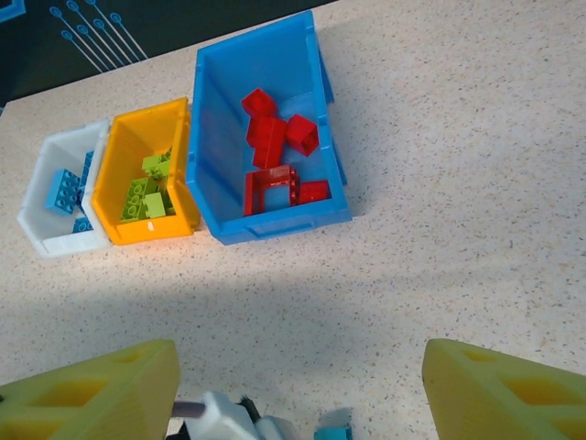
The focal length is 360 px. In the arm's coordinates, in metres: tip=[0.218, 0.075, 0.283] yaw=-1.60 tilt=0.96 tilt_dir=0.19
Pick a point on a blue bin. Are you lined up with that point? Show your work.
Blue bin: pixel (276, 57)
Spot straight below the gripper: (388, 391)
Error right in the picture ≈ -0.088 m
Error up in the picture ≈ 0.384 m
Picture right, in the arm's axes = (cos(yaw), sin(yaw)) = (cos(-1.60), sin(-1.60)) = (-0.029, -1.000)
Picture up, in the arm's axes = (-sin(yaw), cos(yaw)) = (1.000, -0.029)
Move = error right × picture right + error up × picture up = -0.088 × (-0.029, -1.000) + 0.384 × (1.000, -0.029) = (0.387, 0.077) m
Goal = tip + move = (0.218, 0.075) + (0.387, 0.077) = (0.605, 0.152) m
Length of the move = √(0.387² + 0.077²) = 0.395 m
Lined up (within 0.02 m)? 0.395 ≥ 0.02, so no
